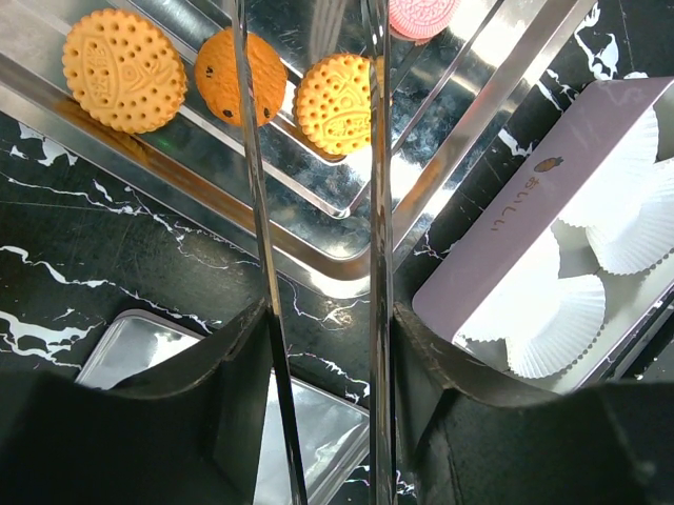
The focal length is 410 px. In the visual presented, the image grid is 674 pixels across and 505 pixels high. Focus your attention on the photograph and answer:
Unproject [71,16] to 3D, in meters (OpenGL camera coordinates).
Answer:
(-0.113, 0.101, -0.171)

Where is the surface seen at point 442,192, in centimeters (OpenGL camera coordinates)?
(6.0, 3.7, -23.7)

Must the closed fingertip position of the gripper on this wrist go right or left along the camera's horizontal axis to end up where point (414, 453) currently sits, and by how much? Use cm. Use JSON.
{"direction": "right", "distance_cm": 2.1}

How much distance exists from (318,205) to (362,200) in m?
0.026

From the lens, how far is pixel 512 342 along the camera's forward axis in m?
0.266

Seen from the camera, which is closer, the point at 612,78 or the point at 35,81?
the point at 35,81

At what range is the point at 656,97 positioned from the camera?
208 mm

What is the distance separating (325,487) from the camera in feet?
1.004

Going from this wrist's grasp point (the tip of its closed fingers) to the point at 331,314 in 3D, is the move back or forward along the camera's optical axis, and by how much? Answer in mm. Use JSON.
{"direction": "forward", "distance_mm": 109}

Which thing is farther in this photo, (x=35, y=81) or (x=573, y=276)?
(x=573, y=276)

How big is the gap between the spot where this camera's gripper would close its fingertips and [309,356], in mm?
124

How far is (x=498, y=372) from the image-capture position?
0.276 ft

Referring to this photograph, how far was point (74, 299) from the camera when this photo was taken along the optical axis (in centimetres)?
21.2

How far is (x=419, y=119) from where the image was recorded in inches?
9.03

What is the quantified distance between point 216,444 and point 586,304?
287 millimetres

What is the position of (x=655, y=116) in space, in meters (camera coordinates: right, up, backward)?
(0.189, 0.083, -0.241)

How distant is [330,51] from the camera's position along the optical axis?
0.669 feet

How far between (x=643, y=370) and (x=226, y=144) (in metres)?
0.405

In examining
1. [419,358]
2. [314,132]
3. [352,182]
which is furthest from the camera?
[352,182]

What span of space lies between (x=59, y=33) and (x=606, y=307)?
0.350 meters

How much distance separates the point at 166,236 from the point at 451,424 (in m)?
0.184

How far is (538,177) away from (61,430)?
0.257 m

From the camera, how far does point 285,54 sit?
199mm

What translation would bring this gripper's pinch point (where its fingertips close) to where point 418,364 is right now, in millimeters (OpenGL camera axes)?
(21, -6, 52)

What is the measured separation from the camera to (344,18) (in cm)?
20.1

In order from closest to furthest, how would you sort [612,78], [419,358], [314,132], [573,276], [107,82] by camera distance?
[419,358] → [107,82] → [314,132] → [612,78] → [573,276]

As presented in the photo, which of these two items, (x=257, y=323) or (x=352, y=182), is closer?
(x=257, y=323)
